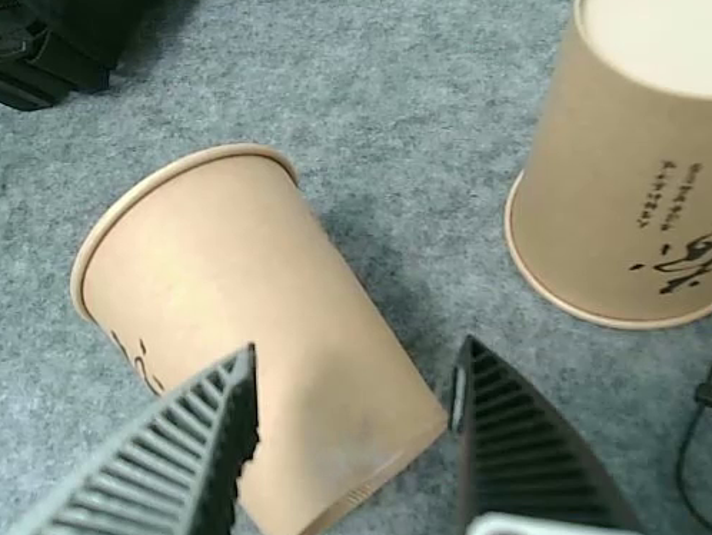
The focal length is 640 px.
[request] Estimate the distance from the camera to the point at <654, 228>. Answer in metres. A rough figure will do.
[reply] 0.16 m
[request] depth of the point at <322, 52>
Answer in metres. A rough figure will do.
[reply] 0.28 m
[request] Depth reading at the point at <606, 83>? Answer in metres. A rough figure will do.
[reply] 0.14 m
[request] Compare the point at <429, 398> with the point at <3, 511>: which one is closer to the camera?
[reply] the point at <429, 398>
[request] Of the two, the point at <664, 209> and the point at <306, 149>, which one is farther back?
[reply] the point at <306, 149>
